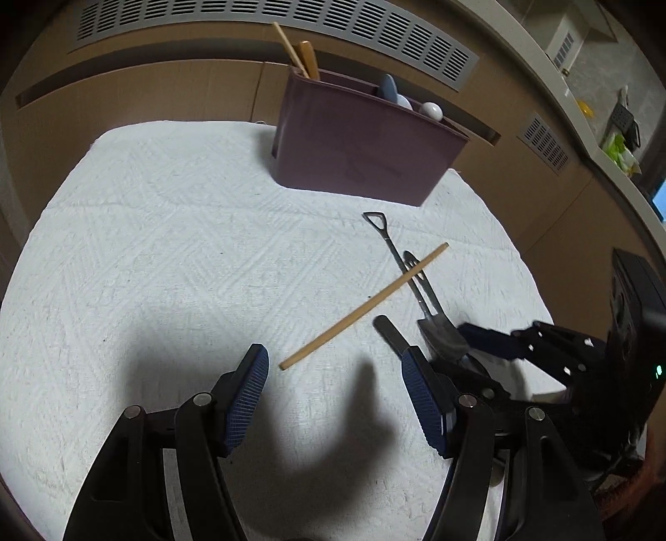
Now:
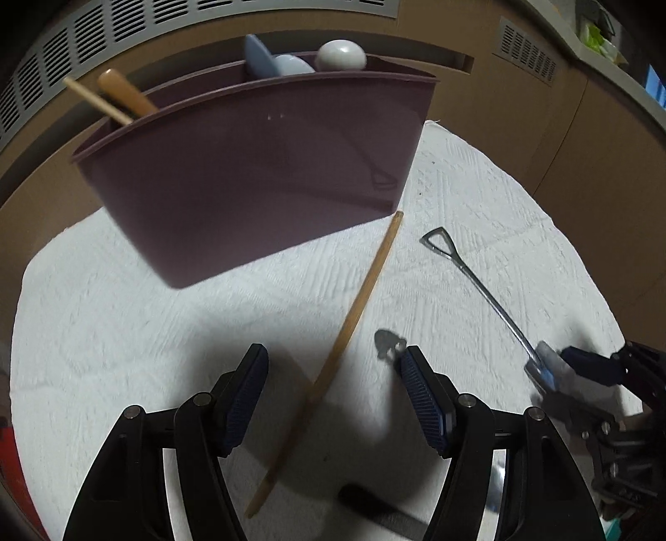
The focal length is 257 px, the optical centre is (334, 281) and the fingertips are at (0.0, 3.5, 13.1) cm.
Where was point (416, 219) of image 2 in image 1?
[431, 214]
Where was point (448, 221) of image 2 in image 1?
[449, 224]
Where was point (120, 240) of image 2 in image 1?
[233, 146]
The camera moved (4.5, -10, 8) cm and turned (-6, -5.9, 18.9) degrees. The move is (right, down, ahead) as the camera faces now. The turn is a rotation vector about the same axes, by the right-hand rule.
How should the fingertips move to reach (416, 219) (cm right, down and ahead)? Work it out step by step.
Match in image 1: (431, 214)
Lens distortion: too large to triangulate
Estimated depth ≈ 18.2 cm
Right of the camera ≈ 6.2 cm
Down from the camera ≈ -4.7 cm
From the fingertips = (right, down, depth) − fingertips = (6.2, -4.7, 18.2) − (0.0, 3.5, 13.1) = (6.2, -8.2, 5.1) cm
If I closed now, would that point be between the fingertips? no
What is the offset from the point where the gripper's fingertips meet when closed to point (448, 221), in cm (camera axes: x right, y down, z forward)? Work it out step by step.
Match in image 1: (449, 224)
Lens distortion: too large to triangulate
Estimated depth ≈ 18.4 cm
Right of the camera ≈ 9.0 cm
Down from the camera ≈ -4.8 cm
From the fingertips = (right, down, depth) − fingertips = (9.0, -4.8, 18.4) − (0.0, 3.5, 13.1) = (9.0, -8.3, 5.3) cm
If I closed now, would that point be between the fingertips? no
